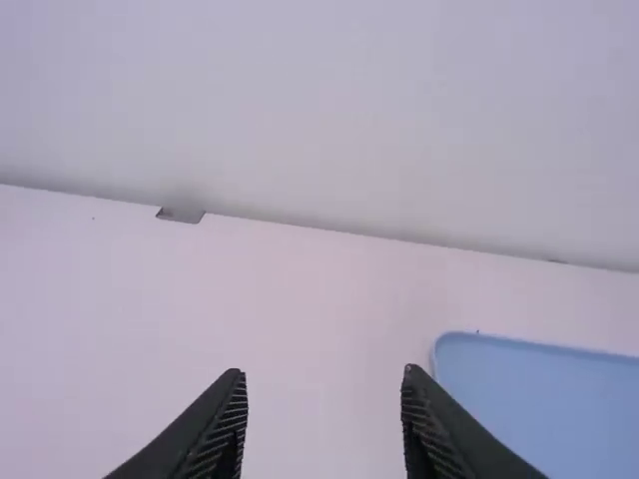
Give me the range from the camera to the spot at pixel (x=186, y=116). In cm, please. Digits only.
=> 52.8
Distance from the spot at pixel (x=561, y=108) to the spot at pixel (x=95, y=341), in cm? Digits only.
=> 58.9
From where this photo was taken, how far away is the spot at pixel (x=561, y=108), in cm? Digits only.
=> 47.4
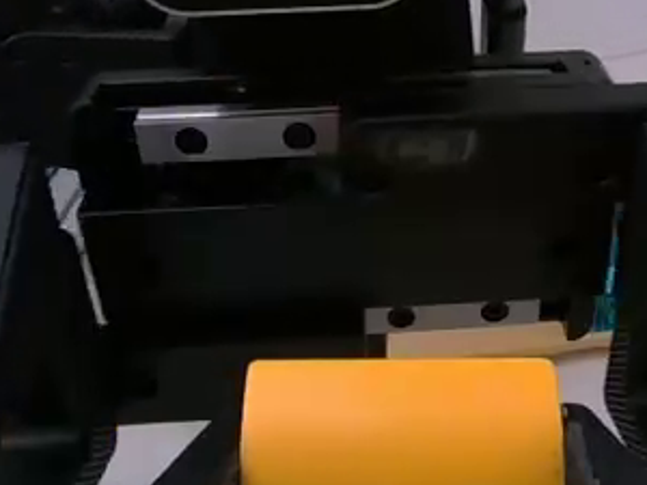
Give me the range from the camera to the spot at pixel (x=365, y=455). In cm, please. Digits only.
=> 8.4
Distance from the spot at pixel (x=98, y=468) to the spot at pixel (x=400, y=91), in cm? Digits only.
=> 8.6
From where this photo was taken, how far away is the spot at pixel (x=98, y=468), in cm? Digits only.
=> 16.0
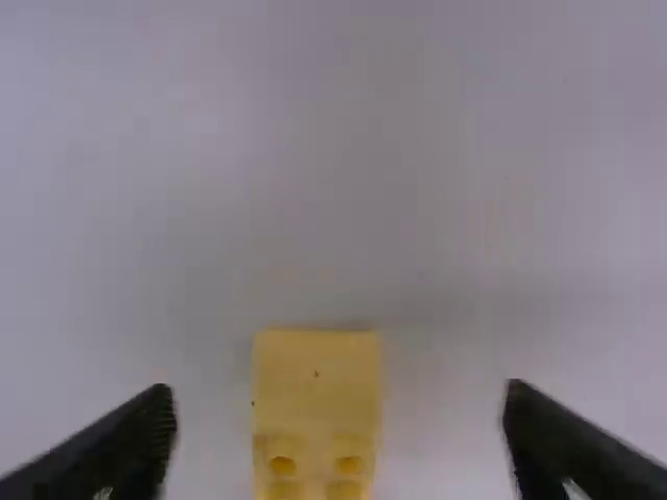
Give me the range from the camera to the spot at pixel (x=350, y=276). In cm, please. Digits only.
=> 10.3
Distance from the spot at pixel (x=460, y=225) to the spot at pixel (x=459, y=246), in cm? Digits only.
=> 0.5
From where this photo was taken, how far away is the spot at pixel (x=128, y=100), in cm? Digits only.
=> 8.5
